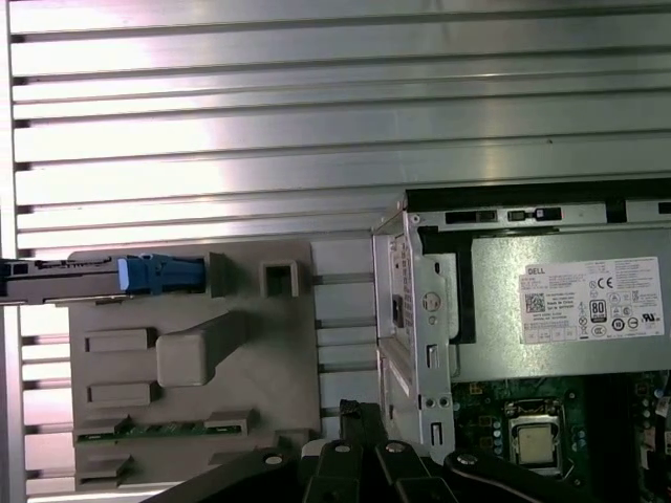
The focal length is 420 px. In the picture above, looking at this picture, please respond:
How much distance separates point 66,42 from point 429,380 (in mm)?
432

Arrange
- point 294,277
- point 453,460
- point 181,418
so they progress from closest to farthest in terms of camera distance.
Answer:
point 453,460 < point 294,277 < point 181,418

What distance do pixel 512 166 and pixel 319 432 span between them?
0.30 metres

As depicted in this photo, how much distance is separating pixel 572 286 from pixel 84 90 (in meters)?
0.43

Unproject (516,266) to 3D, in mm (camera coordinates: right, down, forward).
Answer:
(96, 5, 219)

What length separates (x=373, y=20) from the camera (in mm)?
385

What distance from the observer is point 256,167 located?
379 mm

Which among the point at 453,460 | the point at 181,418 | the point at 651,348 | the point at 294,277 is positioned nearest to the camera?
the point at 453,460

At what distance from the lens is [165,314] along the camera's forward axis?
367mm

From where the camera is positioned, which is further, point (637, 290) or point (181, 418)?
point (181, 418)

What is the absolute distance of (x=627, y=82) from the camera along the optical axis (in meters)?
0.39

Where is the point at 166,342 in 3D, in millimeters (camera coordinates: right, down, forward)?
(-94, 48, 230)

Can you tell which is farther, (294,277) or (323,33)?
(323,33)

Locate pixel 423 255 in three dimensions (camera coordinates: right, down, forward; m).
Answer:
(0.043, -0.001, 0.206)

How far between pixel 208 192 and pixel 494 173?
26.4 cm

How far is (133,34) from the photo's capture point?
381 mm

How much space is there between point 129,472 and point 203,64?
37.3 centimetres

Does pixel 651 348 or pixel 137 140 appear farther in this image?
pixel 137 140

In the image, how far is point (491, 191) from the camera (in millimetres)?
212

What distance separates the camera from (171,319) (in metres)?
0.37

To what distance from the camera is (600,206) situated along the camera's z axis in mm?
212

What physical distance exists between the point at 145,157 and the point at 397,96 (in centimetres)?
24.0

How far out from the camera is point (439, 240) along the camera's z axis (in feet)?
0.68
